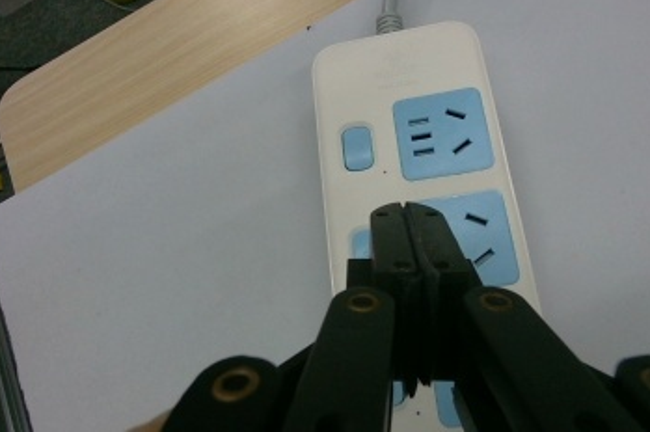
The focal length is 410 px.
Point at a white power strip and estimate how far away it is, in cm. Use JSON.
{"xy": [410, 135], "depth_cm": 15.6}
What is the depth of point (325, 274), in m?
0.18
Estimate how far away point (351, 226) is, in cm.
15.0
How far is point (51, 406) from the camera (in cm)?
18.0
